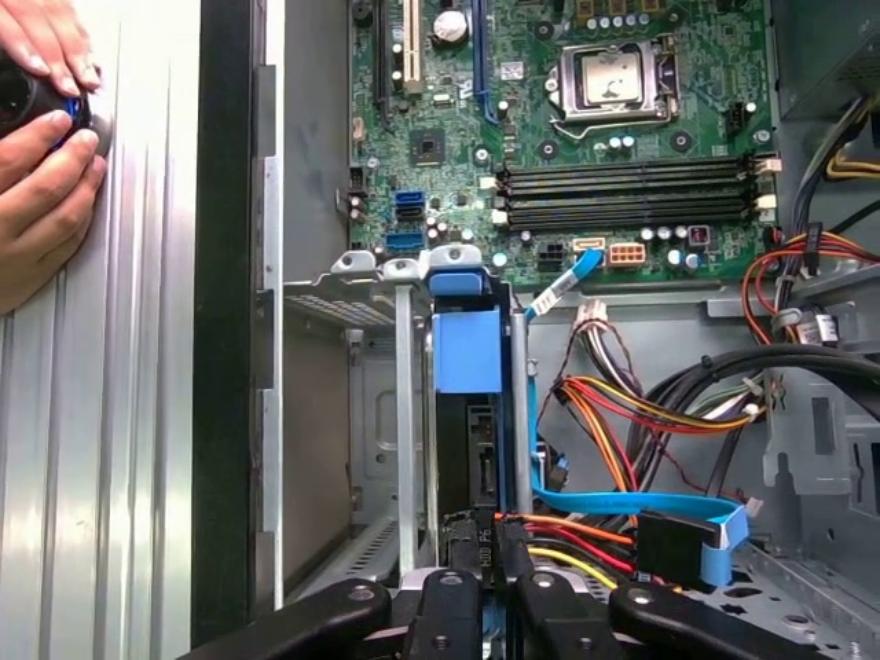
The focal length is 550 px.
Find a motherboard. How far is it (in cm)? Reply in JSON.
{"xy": [536, 131], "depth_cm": 32.7}
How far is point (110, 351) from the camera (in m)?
0.368
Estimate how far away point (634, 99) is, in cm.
31.5
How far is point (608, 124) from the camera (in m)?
0.321
